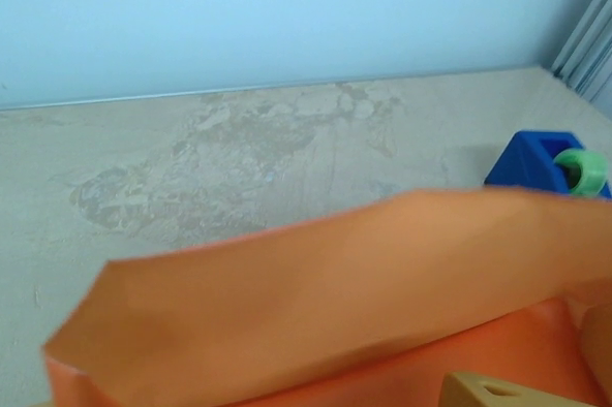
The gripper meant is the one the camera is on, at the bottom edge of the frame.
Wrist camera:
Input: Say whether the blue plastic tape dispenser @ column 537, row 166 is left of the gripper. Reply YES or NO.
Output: NO
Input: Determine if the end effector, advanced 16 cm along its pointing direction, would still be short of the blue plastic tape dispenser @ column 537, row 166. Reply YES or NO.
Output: YES
